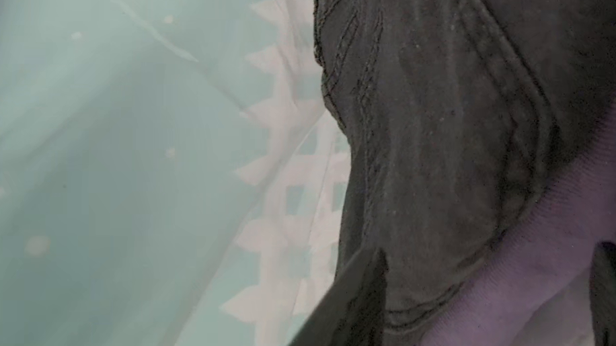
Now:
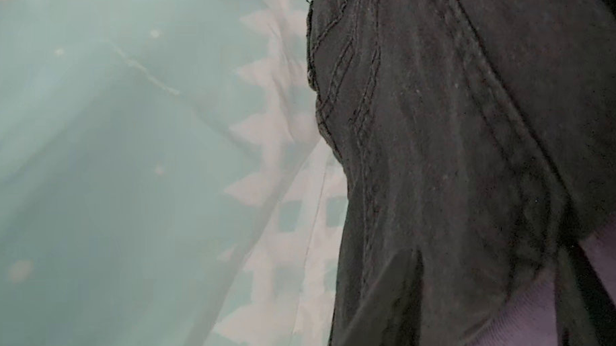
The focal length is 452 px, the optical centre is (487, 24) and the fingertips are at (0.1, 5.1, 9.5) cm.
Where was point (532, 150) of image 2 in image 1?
[522, 77]
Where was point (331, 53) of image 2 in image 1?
[336, 27]
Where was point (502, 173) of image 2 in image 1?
[494, 102]
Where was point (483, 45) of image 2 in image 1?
out of view
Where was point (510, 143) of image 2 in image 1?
[502, 73]
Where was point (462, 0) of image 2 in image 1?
out of view
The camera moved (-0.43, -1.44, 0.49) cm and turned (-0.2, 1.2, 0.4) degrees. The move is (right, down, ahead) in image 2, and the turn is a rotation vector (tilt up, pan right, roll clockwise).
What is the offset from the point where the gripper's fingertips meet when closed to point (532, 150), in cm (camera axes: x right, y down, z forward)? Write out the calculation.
Same point in image 1: (522, 77)
Lens distortion: small
Corrected for the turn = (522, 77) rotated by (0.2, -1.2, -0.4) degrees = (513, 75)
Shift in y = 75 - 150 = -75 px
Pixels from centre = 75 - 24 = 51 px
Depth = (focal length * move down - pixels from centre * move ahead) / shift = (452 * (-1.44) - 51 * 0.49) / (-75) = (-650.88 - 24.99) / (-75) = -675.87 / (-75) = 9.0 cm
Right of the camera ≈ 0.9 cm
Down from the camera ≈ 2.3 cm
Offset = (right, down, depth) - fingertips = (0.9, 2.3, 9.0) - (0.1, 5.1, 9.5) = (0.8, -2.8, -0.5) cm
Would the fingertips close on that exact spot? no
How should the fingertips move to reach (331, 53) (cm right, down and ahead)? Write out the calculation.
Same point in image 1: (336, 27)
Lens distortion: small
Corrected for the turn = (336, 27) rotated by (0.2, -1.2, -0.4) degrees = (325, 27)
Shift in y = 27 - 53 = -26 px
Pixels from centre = 27 - 24 = 3 px
Depth = (focal length * move down - pixels from centre * move ahead) / shift = (452 * (-1.44) - 3 * 0.49) / (-26) = (-650.88 - 1.47) / (-26) = -652.35 / (-26) = 25.1 cm
Right of the camera = (x - centre x) * depth / focal length = (331 - 487) * 25.1 / 452 = -8.7 cm
Down from the camera = (y - centre y) * depth / focal length = (53 - 24) * 25.1 / 452 = 1.6 cm
Offset = (right, down, depth) - fingertips = (-8.7, 1.6, 25.1) - (0.1, 5.1, 9.5) = (-8.8, -3.5, 15.6) cm
Would the fingertips close on that exact spot? no
